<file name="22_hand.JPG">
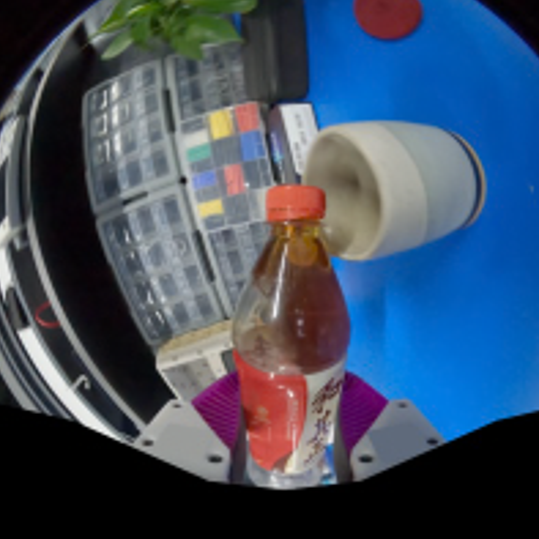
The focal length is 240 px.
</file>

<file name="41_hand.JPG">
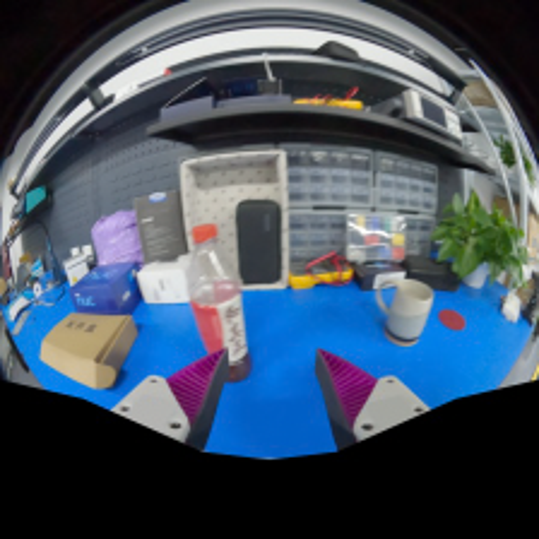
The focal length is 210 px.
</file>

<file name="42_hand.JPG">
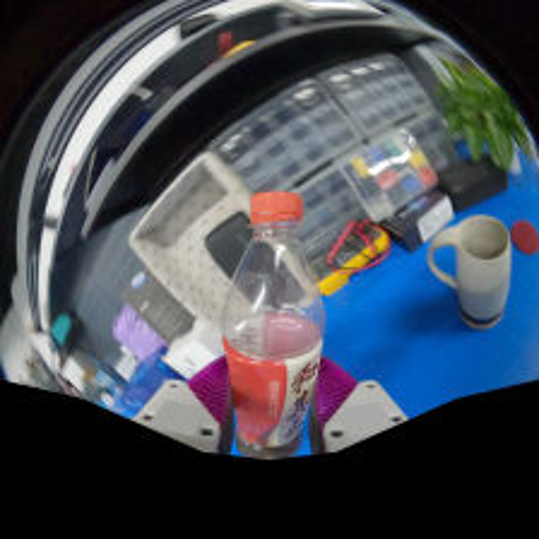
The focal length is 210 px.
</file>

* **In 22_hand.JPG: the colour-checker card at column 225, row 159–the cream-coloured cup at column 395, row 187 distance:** 30cm
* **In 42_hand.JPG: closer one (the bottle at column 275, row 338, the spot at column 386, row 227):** the bottle at column 275, row 338
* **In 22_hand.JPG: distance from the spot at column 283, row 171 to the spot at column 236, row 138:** 9cm
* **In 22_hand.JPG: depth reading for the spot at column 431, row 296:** 19cm
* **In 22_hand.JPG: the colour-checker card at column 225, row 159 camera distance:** 33cm
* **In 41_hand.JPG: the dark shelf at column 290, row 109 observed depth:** 34cm
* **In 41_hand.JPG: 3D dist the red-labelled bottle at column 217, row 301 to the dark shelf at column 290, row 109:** 40cm
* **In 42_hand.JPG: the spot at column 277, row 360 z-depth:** 9cm
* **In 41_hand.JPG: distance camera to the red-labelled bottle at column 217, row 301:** 23cm
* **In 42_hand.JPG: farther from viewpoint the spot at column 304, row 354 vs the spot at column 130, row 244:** the spot at column 130, row 244
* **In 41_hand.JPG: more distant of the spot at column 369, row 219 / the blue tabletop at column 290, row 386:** the spot at column 369, row 219
